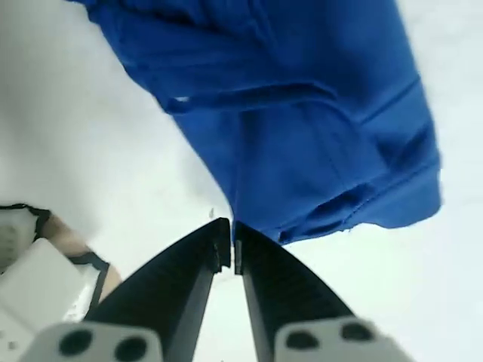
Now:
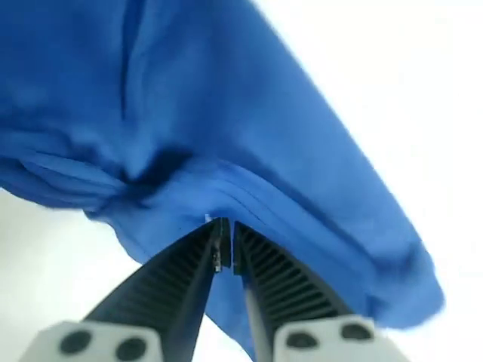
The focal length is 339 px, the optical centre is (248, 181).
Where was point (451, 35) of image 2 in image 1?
out of view
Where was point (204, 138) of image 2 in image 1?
out of view
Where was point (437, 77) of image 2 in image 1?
out of view
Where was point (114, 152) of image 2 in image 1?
out of view
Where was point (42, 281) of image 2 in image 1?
[55, 85]
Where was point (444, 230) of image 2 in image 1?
[471, 142]
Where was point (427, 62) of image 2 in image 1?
out of view
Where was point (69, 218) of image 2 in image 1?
[84, 23]
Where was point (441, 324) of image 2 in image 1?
[431, 242]
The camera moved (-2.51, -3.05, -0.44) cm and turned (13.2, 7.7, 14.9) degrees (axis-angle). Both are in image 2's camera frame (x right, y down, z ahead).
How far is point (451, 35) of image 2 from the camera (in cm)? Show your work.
In image 1: out of view, so can't triangulate
Estimated depth ≈ 15.9 cm
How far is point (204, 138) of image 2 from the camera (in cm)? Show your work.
In image 1: out of view, so can't triangulate
Estimated depth ≈ 15.3 cm
